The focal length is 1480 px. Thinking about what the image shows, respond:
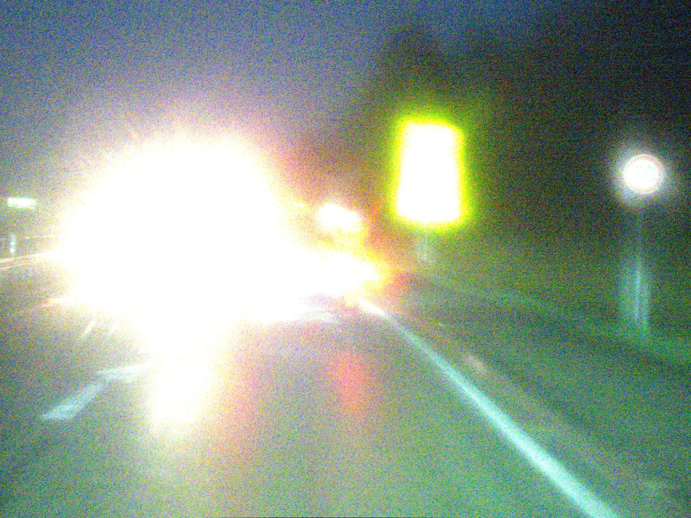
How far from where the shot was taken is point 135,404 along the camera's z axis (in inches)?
487

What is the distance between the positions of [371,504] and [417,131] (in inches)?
1913

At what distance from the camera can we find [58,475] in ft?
29.7

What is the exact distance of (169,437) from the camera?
410 inches

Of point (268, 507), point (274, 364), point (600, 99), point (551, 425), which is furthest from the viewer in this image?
point (600, 99)

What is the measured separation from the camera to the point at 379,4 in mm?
55820

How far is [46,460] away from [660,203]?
14569mm

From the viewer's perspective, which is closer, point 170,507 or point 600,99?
point 170,507

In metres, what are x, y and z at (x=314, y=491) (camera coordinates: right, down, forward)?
(-0.18, 1.34, 8.55)

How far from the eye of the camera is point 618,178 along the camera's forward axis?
22.5 metres

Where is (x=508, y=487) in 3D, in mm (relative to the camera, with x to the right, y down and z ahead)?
(980, 1359, 8895)

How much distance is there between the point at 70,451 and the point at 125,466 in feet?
2.33

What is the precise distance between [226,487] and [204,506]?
62 cm

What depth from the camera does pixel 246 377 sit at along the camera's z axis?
18.9 m

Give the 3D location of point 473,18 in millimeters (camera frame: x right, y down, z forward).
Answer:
(4855, -9038, 55947)

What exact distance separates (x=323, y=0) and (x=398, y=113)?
511 centimetres

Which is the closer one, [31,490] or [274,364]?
[31,490]

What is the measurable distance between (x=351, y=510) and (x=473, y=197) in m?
48.9

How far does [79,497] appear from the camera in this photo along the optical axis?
8425 millimetres

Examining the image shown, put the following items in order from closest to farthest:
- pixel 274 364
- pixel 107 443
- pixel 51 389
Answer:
1. pixel 107 443
2. pixel 51 389
3. pixel 274 364

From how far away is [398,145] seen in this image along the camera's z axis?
56.4 metres

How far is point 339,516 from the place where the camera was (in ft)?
25.6

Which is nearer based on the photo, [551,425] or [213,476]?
[213,476]
